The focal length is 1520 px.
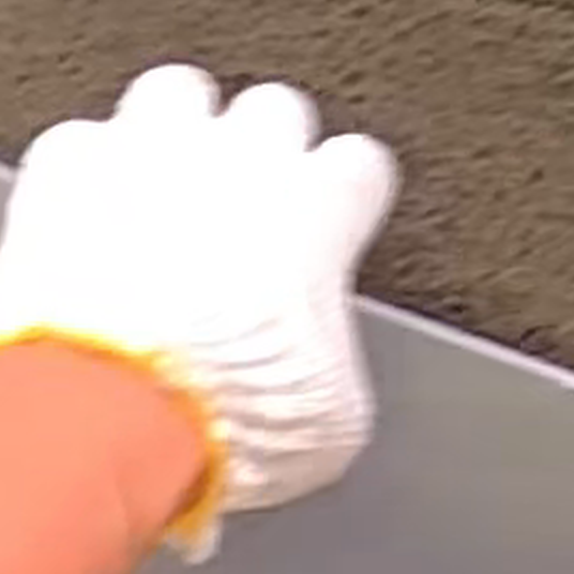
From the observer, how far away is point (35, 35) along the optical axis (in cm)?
45.0

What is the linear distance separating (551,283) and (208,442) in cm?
17.3

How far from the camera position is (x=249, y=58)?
0.445 metres

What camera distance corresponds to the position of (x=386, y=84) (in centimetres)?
44.2

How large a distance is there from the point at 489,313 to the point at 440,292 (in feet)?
0.051

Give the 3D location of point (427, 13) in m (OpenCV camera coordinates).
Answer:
(0.041, -0.080, 0.441)

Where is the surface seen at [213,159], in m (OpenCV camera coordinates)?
(-0.018, -0.032, 0.377)

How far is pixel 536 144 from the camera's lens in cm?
43.7

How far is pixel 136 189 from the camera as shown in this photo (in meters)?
0.369

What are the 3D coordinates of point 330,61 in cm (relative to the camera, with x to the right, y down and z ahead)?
(1.3, -6.7, 44.4)

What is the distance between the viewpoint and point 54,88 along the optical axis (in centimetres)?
45.2

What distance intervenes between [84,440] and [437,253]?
0.626 ft

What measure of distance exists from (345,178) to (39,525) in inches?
6.13

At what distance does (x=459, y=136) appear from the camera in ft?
1.442

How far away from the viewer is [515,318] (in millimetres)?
440

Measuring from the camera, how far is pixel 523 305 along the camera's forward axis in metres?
0.438
